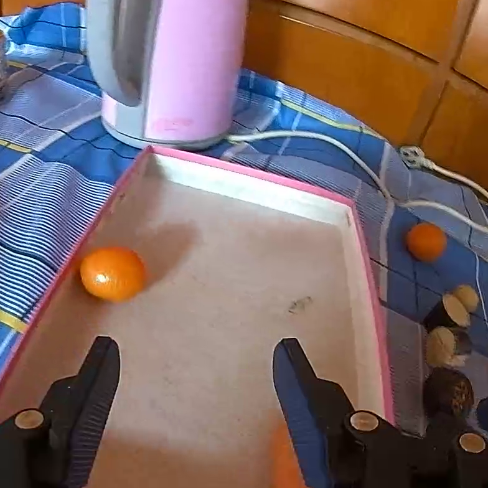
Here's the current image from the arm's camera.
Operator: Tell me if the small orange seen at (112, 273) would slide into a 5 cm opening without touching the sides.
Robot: Yes
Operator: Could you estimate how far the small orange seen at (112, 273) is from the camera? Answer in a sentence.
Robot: The small orange seen at (112, 273) sits 21.1 cm from the camera.
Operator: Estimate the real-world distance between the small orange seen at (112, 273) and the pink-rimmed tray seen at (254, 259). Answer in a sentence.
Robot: The pink-rimmed tray seen at (254, 259) lies at a distance from the small orange seen at (112, 273) of about 11.4 cm.
